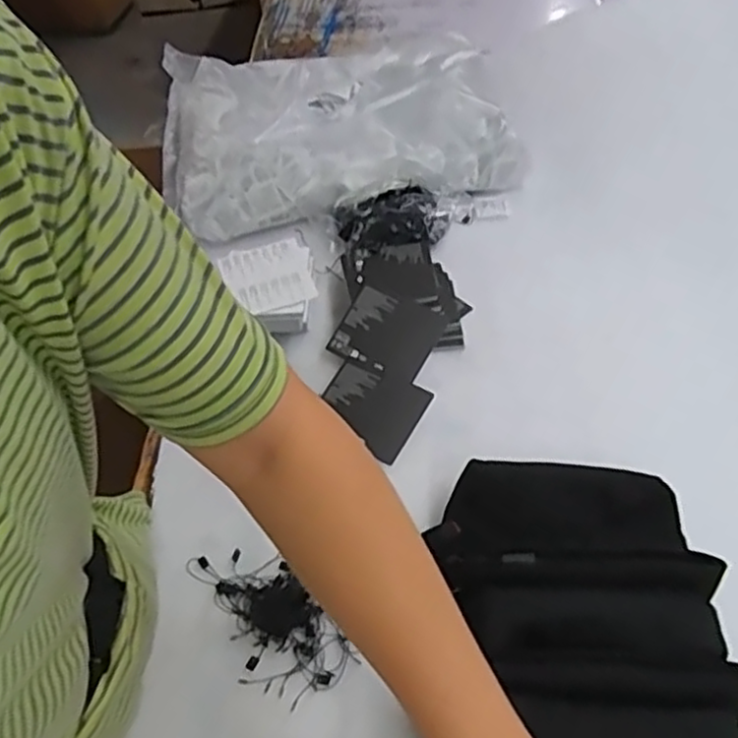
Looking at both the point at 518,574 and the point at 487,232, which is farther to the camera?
the point at 487,232

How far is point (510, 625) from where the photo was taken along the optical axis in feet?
1.533

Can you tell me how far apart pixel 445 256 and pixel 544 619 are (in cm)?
45.8

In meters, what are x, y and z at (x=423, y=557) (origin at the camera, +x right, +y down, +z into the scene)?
(0.029, 0.098, 0.367)

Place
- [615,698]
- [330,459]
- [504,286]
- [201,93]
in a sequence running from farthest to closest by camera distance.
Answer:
[201,93] → [504,286] → [615,698] → [330,459]

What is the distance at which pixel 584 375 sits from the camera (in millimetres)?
686

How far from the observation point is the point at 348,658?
1.772 feet

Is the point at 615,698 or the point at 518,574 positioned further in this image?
the point at 518,574

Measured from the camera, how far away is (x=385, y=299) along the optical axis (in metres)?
0.731

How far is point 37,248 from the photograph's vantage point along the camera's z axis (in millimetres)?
252

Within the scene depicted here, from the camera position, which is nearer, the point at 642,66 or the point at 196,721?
the point at 196,721

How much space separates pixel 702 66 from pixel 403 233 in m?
0.607

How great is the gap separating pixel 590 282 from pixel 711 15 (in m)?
0.581

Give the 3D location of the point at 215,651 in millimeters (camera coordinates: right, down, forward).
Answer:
(-123, 225, 560)

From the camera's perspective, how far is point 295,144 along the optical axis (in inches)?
33.71

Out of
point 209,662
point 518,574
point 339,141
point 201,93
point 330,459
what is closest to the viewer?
point 330,459

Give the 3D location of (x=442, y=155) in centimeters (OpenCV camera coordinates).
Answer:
(9.1, -26.3, 86.8)

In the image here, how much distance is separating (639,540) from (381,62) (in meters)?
0.744

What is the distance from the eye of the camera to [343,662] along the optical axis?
1.768ft

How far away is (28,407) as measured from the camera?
275mm

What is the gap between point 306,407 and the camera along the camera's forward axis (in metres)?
0.356

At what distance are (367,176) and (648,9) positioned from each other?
0.636m

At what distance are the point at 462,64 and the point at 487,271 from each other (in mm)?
354
